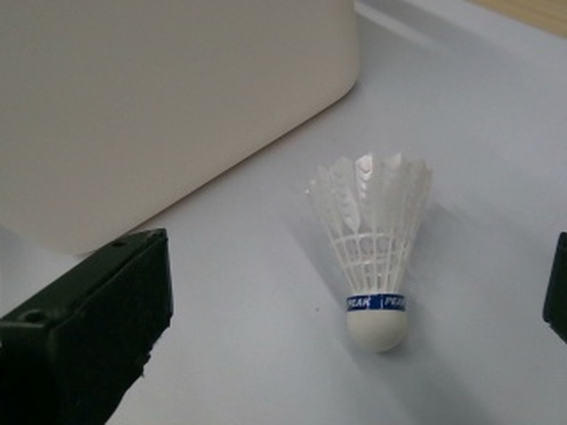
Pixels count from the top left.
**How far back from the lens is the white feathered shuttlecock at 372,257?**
16.6 cm

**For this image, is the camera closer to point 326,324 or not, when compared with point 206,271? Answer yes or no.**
yes

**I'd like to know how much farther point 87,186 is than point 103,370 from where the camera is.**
14.4 cm

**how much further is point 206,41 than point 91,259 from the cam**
10.9 cm

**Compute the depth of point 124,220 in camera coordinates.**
24.0 cm

